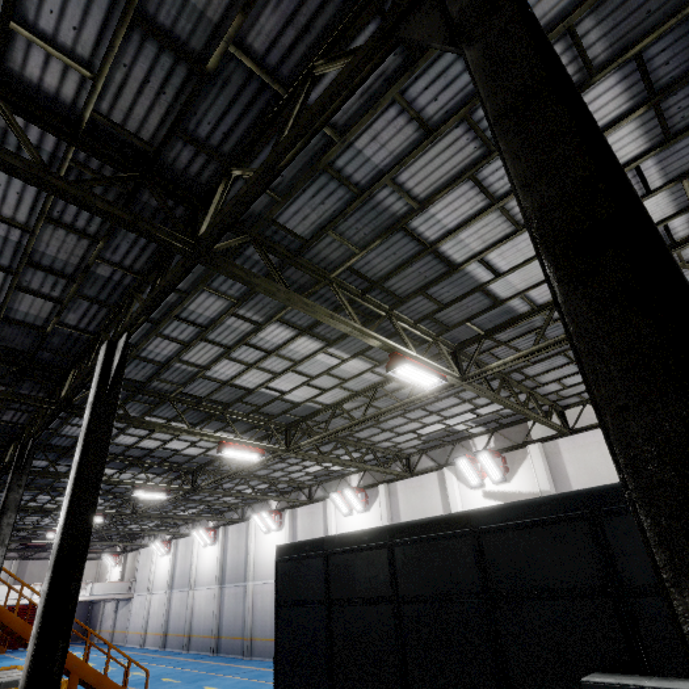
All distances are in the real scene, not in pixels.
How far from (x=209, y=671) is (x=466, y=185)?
26.0 m

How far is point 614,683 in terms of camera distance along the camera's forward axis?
497cm

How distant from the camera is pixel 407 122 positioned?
6145 mm

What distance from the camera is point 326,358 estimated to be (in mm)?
11955

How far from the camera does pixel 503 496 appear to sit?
16.9 metres

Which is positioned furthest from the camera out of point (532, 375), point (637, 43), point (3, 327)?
point (532, 375)

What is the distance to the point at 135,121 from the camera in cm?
585

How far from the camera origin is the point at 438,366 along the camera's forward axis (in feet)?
34.7

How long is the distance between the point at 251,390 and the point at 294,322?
4080 millimetres

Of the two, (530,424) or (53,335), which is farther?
(530,424)

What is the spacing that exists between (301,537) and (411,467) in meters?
8.93

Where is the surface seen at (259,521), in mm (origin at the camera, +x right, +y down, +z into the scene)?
(-5534, 11562, 26775)

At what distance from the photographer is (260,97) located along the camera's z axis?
5704 mm

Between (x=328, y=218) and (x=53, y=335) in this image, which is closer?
(x=328, y=218)

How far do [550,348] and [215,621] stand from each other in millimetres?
29148

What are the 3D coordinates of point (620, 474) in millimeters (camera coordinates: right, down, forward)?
(994, 471, 1508)

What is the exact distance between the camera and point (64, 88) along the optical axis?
214 inches

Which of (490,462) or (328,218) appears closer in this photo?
(328,218)

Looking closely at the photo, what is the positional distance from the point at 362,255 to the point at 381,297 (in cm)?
156

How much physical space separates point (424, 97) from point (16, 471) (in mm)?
14681

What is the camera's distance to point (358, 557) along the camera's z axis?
9.12 metres

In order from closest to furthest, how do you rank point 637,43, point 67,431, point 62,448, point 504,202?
point 637,43
point 504,202
point 67,431
point 62,448

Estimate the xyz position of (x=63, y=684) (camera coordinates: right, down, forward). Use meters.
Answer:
(-4.98, 6.04, 7.14)
